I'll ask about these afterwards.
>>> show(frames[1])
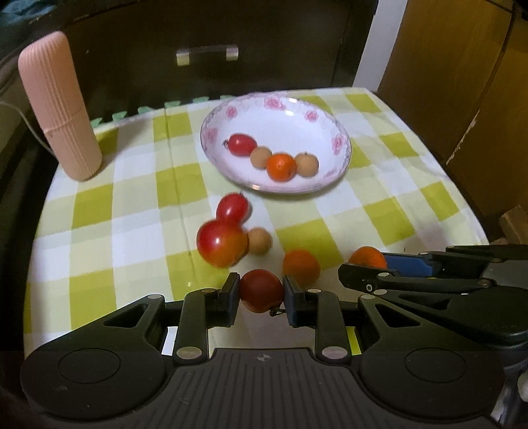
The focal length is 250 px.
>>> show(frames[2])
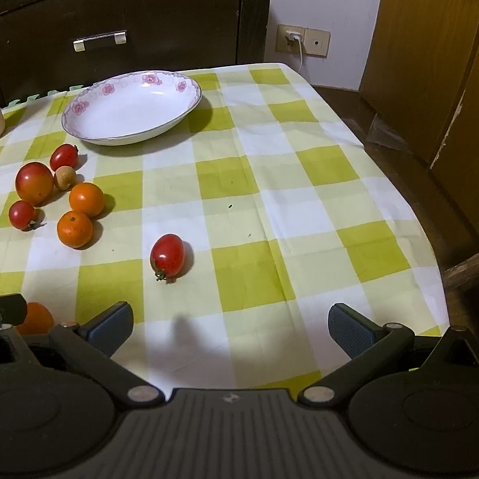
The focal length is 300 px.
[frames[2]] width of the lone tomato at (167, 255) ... 3 cm.
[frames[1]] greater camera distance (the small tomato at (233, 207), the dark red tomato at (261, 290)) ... The small tomato.
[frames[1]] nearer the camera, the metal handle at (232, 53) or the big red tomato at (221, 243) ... The big red tomato.
